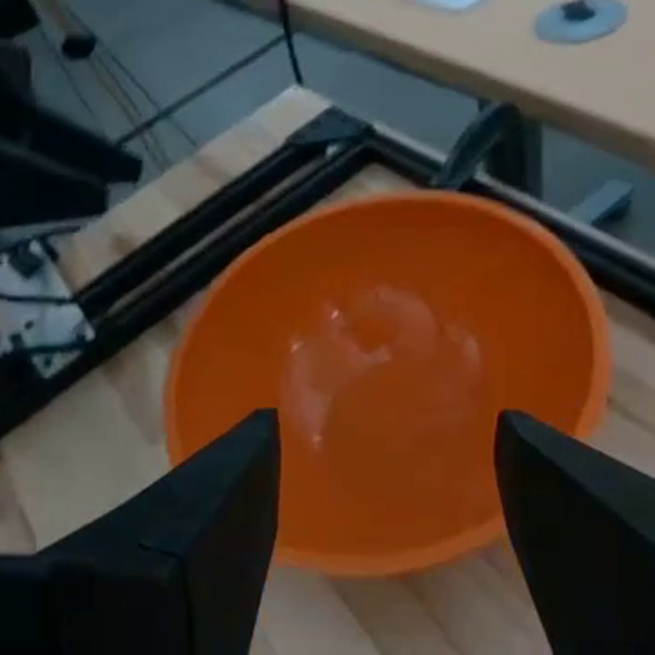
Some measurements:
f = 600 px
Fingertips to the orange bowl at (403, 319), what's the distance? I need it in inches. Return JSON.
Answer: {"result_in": 10.6}
